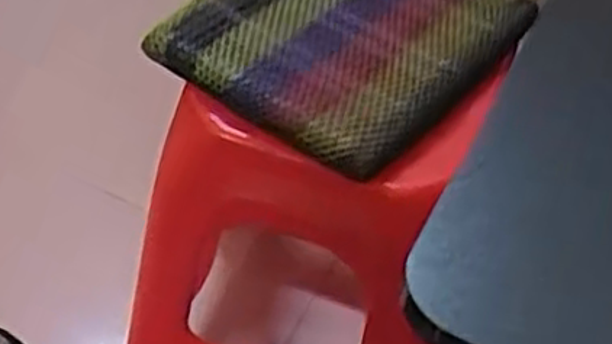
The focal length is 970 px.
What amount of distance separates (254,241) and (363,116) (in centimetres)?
52.7

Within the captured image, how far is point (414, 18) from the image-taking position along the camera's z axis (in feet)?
2.87

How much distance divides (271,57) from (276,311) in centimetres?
52.0

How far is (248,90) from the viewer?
815 mm

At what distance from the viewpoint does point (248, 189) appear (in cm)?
84.4

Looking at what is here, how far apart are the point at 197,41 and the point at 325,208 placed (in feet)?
0.60

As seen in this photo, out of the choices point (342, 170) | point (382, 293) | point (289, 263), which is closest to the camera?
point (342, 170)

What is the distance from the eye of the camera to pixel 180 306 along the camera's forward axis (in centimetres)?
96.3

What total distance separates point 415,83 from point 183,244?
0.26 m

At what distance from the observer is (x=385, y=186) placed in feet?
2.53

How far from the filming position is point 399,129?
819 mm

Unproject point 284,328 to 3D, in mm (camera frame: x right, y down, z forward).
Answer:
(-28, 210, 1302)

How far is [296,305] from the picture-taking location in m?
1.29

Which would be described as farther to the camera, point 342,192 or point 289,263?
point 289,263

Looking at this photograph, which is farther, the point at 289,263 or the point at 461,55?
the point at 289,263

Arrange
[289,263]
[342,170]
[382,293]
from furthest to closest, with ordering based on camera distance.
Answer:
1. [289,263]
2. [382,293]
3. [342,170]

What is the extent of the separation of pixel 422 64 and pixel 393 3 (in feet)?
0.23

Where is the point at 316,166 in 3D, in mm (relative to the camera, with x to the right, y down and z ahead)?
(9, -5, 786)

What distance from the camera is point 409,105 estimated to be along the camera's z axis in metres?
0.84

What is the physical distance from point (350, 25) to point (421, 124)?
0.13 meters

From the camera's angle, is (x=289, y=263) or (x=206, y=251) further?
(x=289, y=263)

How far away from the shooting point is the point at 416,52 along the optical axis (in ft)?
2.82

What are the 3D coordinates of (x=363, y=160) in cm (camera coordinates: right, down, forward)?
(4.6, -0.9, 77.3)
